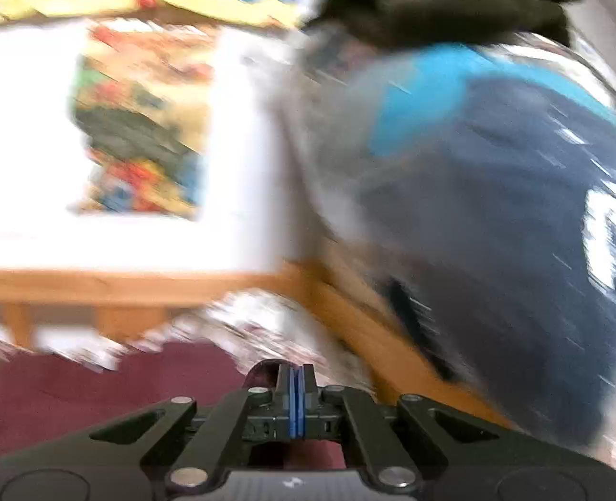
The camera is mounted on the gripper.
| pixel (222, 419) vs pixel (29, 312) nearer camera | Pixel (222, 419). |
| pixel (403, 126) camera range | 11.1 inches. |
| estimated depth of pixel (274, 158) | 24.0 inches. |
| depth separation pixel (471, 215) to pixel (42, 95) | 10.0 inches. |
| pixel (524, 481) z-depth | 1.7 inches. |
